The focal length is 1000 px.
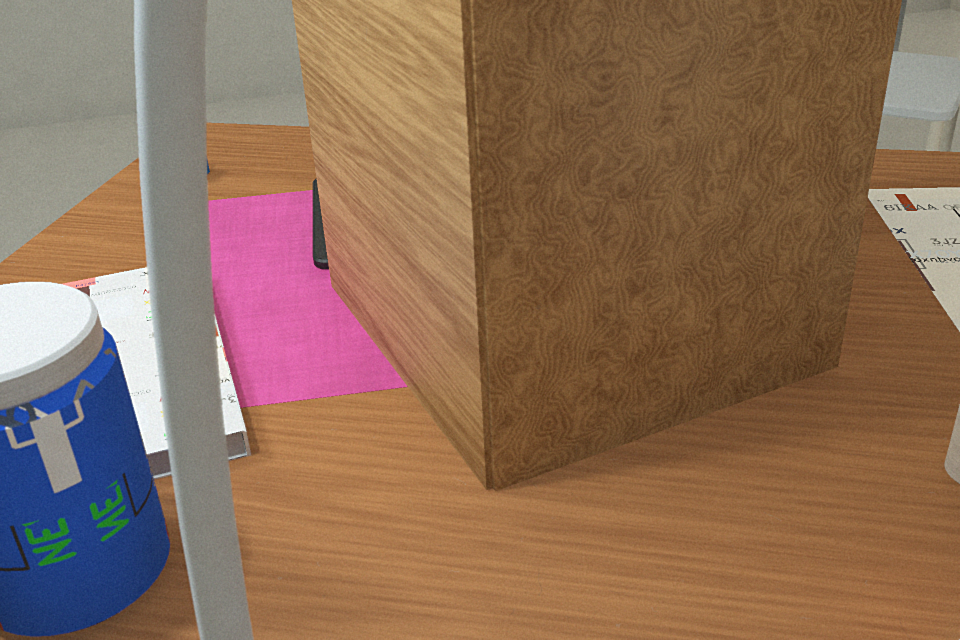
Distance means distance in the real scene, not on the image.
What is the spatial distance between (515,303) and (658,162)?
0.292ft

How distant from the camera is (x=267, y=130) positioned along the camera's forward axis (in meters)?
0.940

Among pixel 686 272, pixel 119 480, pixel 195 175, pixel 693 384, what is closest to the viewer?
pixel 195 175

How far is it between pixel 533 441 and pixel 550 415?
0.016m

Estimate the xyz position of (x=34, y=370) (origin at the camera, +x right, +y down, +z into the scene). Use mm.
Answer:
(-163, 18, 364)

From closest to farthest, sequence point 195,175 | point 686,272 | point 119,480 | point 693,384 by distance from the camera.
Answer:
point 195,175, point 119,480, point 686,272, point 693,384

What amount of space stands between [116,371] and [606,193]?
0.718 feet

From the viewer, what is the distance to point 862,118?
486mm

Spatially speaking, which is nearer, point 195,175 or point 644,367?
point 195,175

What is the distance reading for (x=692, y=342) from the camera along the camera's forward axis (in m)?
0.505

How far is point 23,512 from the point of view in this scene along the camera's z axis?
1.258ft

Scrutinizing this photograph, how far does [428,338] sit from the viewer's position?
0.512m

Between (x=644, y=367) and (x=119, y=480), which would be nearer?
(x=119, y=480)

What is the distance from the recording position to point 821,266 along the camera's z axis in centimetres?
52.3

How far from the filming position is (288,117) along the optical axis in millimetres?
3732

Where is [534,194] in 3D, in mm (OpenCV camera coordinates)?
(23, -53, 420)

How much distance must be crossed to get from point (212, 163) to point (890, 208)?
0.559 m

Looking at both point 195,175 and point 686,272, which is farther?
point 686,272

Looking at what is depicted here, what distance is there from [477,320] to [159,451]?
18.5cm

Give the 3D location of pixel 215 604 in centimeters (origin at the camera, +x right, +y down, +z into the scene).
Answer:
(-6.9, 7.4, 26.0)

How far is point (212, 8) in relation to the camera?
12.262 feet

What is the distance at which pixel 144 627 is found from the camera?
427 mm

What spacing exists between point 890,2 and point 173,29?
0.375m
